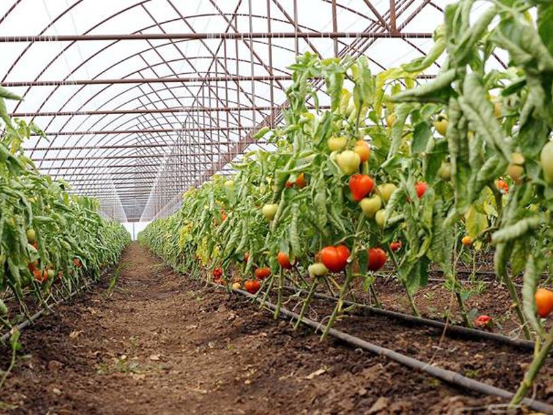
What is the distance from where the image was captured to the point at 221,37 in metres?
7.84

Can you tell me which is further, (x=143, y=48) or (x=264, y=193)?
(x=143, y=48)

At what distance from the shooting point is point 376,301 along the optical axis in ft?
12.6

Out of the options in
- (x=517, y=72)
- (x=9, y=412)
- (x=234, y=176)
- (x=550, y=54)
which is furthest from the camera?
(x=234, y=176)

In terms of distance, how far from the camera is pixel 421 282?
266cm

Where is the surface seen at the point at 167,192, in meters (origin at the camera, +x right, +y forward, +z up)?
(-4.30, 24.27, 0.59)

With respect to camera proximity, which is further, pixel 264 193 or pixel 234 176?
pixel 234 176

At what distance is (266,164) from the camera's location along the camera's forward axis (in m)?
3.67

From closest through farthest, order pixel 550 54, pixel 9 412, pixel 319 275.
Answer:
1. pixel 550 54
2. pixel 9 412
3. pixel 319 275

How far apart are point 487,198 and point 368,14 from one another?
7.76 meters

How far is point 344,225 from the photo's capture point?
303 centimetres

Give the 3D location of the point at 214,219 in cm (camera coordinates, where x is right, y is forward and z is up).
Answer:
(-57, 563, -11)

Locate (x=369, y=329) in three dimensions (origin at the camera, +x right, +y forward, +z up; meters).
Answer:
(0.51, 3.31, -0.67)

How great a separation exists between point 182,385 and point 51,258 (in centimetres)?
200

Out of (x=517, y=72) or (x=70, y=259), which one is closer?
(x=517, y=72)

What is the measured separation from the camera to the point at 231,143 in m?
12.5

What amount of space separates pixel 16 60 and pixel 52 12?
128 cm

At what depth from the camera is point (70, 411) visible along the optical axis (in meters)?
2.55

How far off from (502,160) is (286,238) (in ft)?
6.19

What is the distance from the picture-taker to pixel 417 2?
27.9 ft

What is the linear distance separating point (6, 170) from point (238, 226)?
1.51 metres

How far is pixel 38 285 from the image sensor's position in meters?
4.62

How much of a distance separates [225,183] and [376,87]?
2.95m
